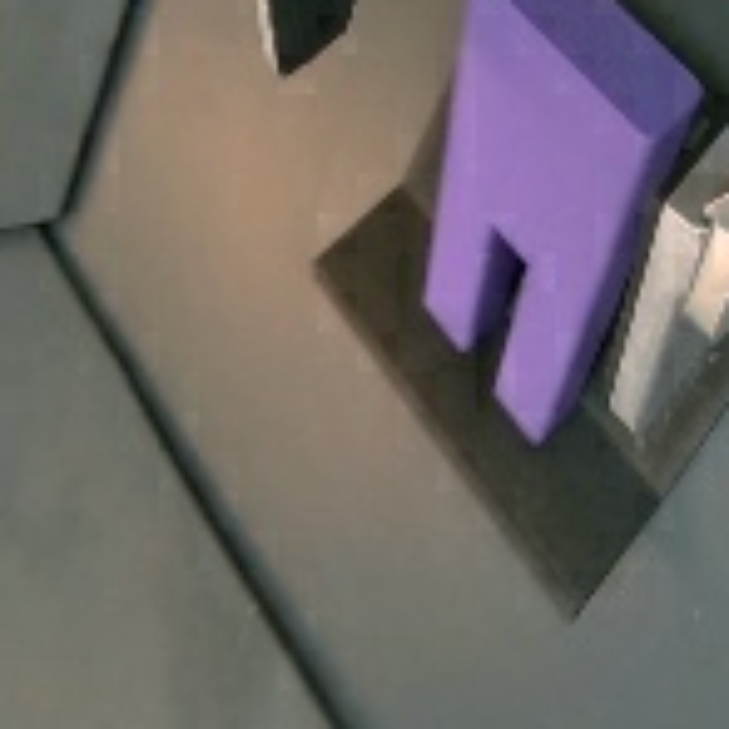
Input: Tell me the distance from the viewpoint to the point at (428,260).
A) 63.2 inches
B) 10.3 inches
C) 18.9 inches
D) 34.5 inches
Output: B
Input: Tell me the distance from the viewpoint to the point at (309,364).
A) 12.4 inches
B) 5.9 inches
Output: A
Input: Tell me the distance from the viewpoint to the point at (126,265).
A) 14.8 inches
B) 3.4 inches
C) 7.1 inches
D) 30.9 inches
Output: A
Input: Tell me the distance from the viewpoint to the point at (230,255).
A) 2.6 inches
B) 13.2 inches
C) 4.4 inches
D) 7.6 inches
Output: B
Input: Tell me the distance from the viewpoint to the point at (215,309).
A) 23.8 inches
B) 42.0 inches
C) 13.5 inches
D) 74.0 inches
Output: C
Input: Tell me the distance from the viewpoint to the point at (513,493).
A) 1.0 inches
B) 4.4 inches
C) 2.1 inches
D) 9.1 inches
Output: D
